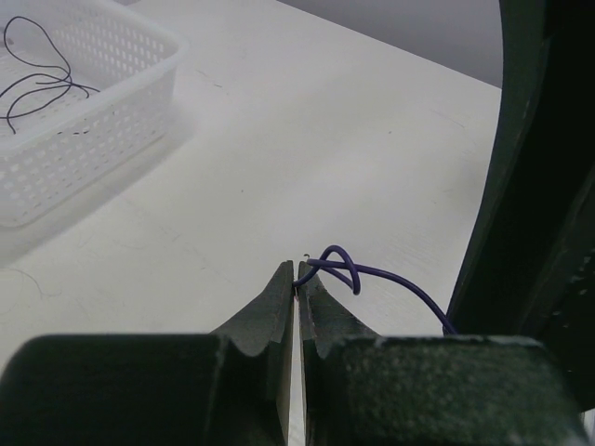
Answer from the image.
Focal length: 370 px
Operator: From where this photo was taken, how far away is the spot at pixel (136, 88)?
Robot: Around 30.7 cm.
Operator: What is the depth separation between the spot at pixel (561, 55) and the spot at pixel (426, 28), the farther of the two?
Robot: Around 54.6 cm.
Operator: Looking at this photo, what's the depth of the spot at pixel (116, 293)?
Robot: Around 29.8 cm.
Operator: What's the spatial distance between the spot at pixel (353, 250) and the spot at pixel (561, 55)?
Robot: Around 27.1 cm.
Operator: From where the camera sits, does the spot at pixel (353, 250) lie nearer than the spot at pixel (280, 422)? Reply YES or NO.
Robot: NO.
